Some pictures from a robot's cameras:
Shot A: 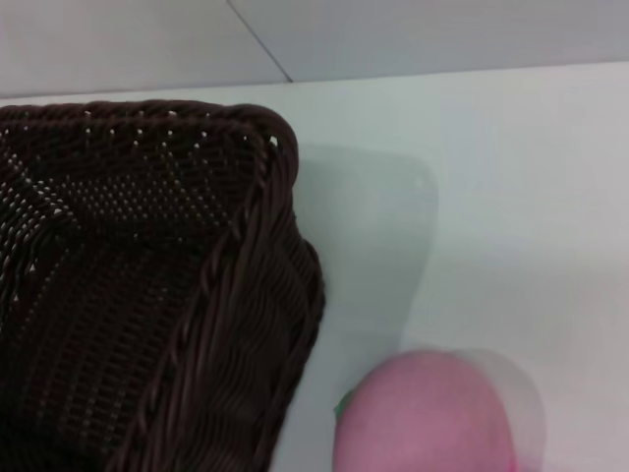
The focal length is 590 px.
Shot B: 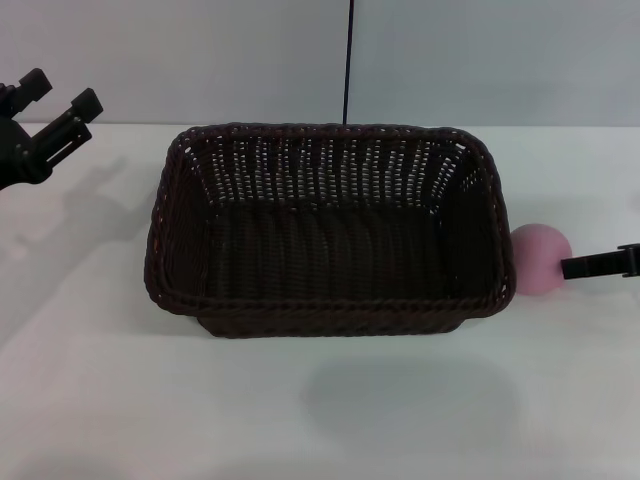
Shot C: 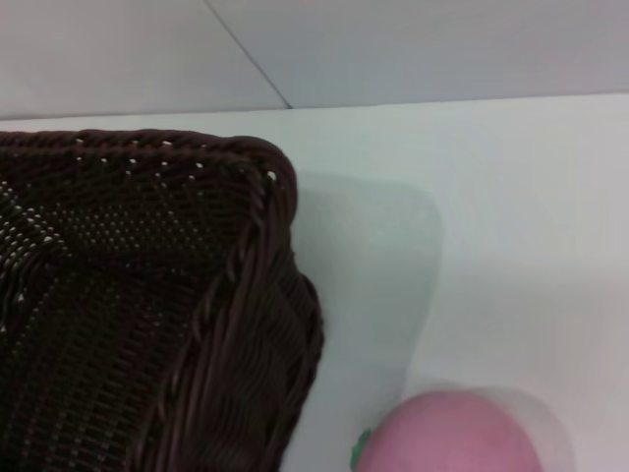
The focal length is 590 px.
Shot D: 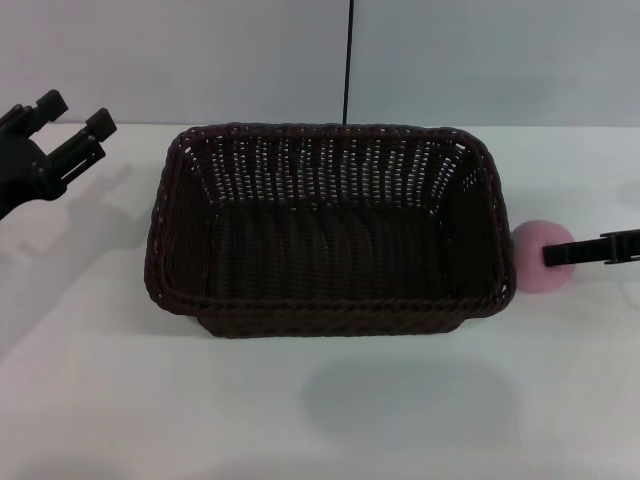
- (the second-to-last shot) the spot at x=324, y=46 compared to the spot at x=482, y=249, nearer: spot at x=482, y=249
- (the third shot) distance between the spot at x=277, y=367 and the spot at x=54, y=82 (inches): 13
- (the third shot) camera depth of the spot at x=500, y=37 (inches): 11
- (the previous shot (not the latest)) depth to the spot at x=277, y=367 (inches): 10
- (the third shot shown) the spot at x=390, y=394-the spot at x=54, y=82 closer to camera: spot at x=390, y=394
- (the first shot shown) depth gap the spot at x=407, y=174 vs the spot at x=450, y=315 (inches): 2
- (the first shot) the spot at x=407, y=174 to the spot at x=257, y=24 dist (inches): 5
